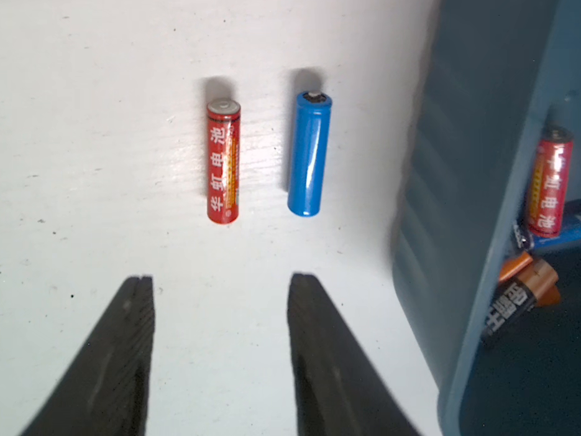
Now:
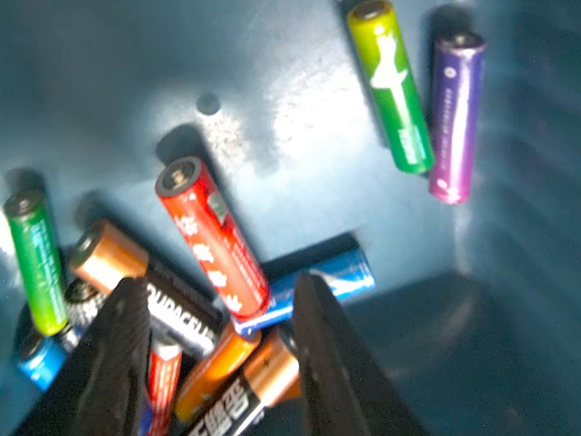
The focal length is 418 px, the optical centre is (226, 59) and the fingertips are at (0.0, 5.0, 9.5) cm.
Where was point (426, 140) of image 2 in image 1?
out of view
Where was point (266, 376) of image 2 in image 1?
[539, 281]
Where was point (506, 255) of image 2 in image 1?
out of view
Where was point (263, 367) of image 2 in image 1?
[533, 275]
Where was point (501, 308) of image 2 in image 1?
out of view
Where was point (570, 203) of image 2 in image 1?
out of view
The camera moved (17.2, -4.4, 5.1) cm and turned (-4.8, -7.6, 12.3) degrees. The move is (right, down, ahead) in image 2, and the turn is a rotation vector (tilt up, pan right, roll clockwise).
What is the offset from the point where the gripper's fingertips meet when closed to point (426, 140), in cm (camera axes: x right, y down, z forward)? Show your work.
In image 1: out of view, so can't triangulate
Depth by eye: about 10.5 cm
Right of the camera = (x - centre x) * depth / focal length = (426 - 226) * 10.5 / 418 = 5.0 cm
Down from the camera = (y - centre y) * depth / focal length = (140 - 59) * 10.5 / 418 = 2.0 cm
From the fingertips = (right, down, depth) - fingertips = (5.0, 2.0, 10.5) - (0.0, 5.0, 9.5) = (5.0, -3.0, 1.0) cm
Would the fingertips close on that exact spot? no
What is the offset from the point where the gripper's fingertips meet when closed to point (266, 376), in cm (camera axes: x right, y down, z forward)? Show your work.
In image 1: (539, 281)
Lens distortion: small
Corrected for the turn = (539, 281) rotated by (4.8, 7.6, -12.3) degrees = (664, 180)
Shift in x = 664 - 266 = 398 px
Pixels from centre = 664 - 226 = 438 px
Depth = (focal length * move right - pixels from centre * move ahead) / shift = (418 * 17.2 - 438 * 5.1) / 398 = (7189.6 - 2233.8) / 398 = 4955.8 / 398 = 12.5 cm
Right of the camera: about 1.2 cm
Down from the camera: about 8.9 cm
From the fingertips = (right, down, depth) - fingertips = (1.2, 8.9, 12.5) - (0.0, 5.0, 9.5) = (1.2, 3.9, 3.0) cm
Would the fingertips close on that exact spot? no
